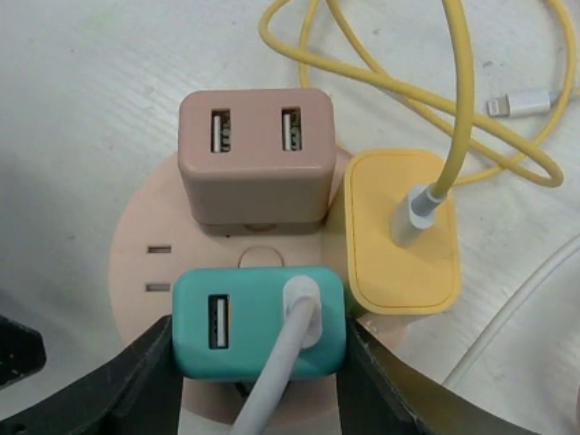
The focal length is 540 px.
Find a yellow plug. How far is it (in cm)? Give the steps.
Position in the image: (393, 279)
Opposite edges: (391, 149), (391, 313)
Apparent size = 313 − 149 = 164 px
True size ≈ 3.9 cm
Distance from the camera = focal length × true size ÷ apparent size = 540 × 3.9 ÷ 164 = 12.8 cm
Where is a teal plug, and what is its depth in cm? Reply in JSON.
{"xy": [229, 312], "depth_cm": 12.5}
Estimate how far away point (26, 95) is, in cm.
22.5
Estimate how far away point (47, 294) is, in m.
0.219
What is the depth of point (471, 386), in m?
0.198
